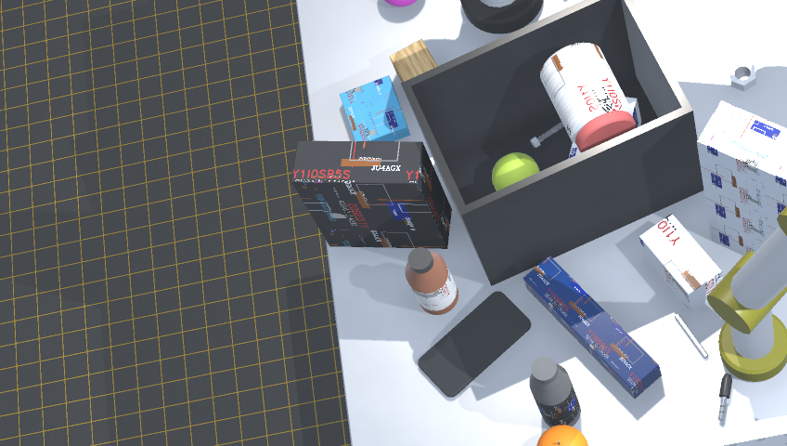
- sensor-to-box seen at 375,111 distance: 2.55 m.
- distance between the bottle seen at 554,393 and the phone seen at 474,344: 0.19 m.
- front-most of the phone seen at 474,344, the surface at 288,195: The phone seen at 474,344.
